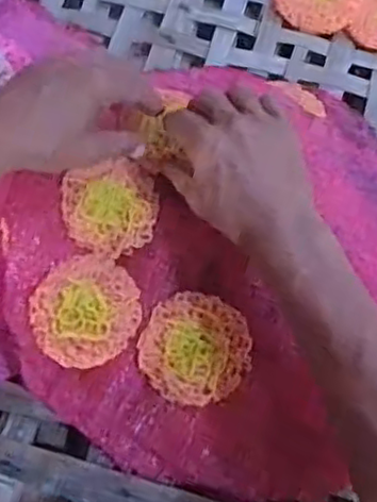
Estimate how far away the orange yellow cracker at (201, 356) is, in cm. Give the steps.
Opposite edges: (195, 292), (196, 407)
Real span ≈ 8.2 cm
Span in pixels = √((196 − 195)² + (407 − 292)²) = 115 px
Focal length ≈ 700 px
Distance = focal length × real span / span in pixels = 700 × 8.2 / 115 = 49.9 cm
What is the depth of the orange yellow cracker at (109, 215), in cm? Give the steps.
Opposite edges: (116, 160), (116, 259)
Real span ≈ 7.5 cm
Span in pixels = 259 − 160 = 99 px
Distance = focal length × real span / span in pixels = 700 × 7.5 / 99 = 53.0 cm
